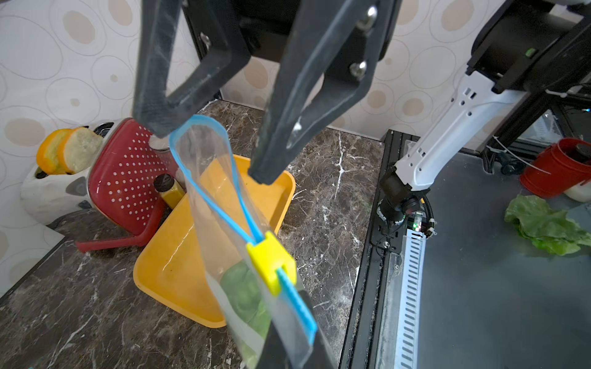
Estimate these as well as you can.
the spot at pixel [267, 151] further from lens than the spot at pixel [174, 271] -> No
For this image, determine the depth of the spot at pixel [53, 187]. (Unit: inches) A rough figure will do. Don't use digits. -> Fifteen inches
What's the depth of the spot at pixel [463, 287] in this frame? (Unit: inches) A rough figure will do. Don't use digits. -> Seventeen inches
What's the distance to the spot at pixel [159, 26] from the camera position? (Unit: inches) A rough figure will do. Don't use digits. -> Three inches
